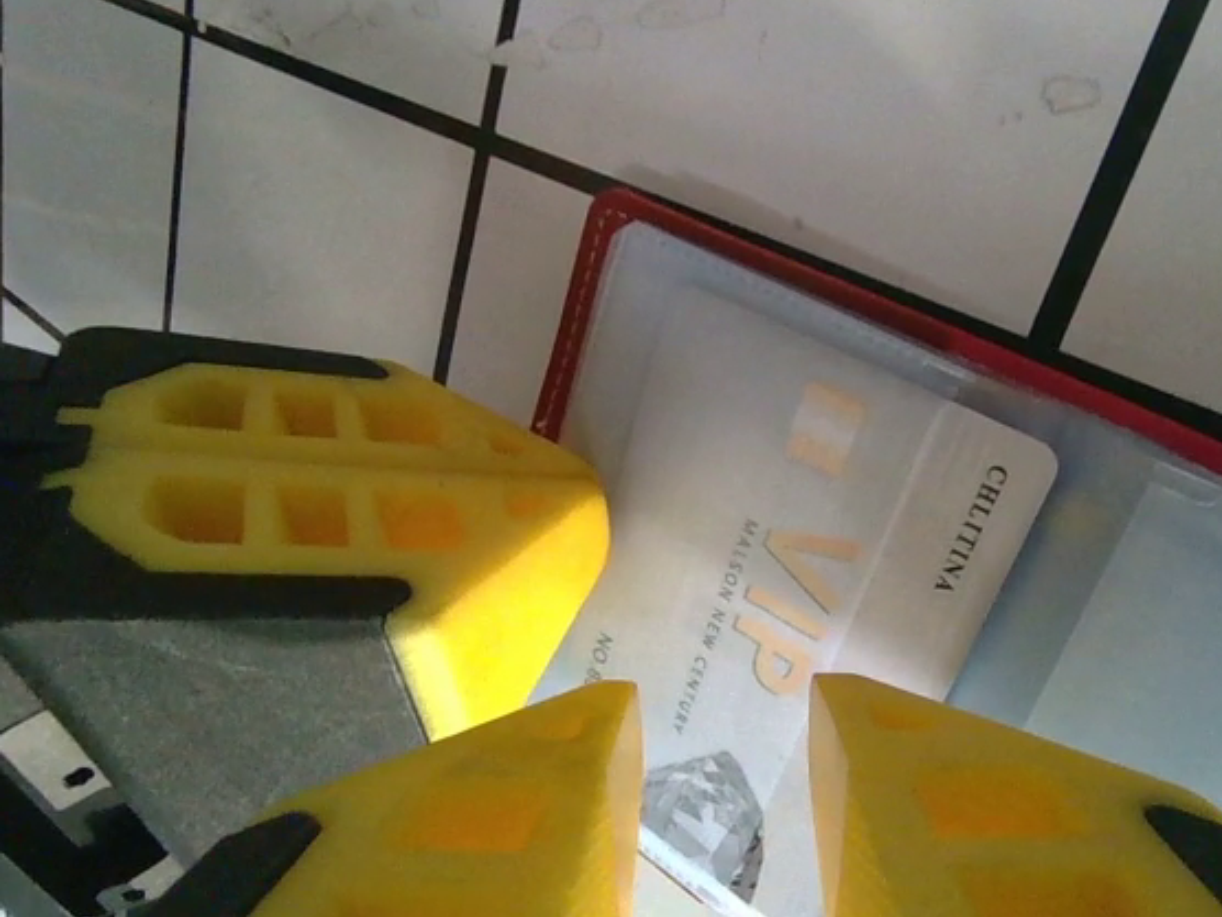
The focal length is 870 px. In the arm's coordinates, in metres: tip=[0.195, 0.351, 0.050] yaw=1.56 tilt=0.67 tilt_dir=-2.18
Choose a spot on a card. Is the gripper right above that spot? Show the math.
Card: pixel (814, 526)
Going straight down, the gripper lands at: (827, 646)
Gap right in the image ≈ -0.001 m
Gap up in the image ≈ 0.016 m
Image right, in the arm's axes = (cos(yaw), sin(yaw)) = (cos(1.56), sin(1.56)) = (0.011, 1.000)
Image up, in the arm's axes = (-sin(yaw), cos(yaw)) = (-1.000, 0.011)
Move = gap right × image right + gap up × image up = -0.001 × (0.011, 1.000) + 0.016 × (-1.000, 0.011) = (-0.016, -0.001) m
Target = tip + move = (0.195, 0.351) + (-0.016, -0.001) = (0.179, 0.350) m
Distance to move = √((-0.016)² + (-0.001)²) = 0.016 m
Lined up (within 0.02 m)? 0.016 < 0.02, so yes
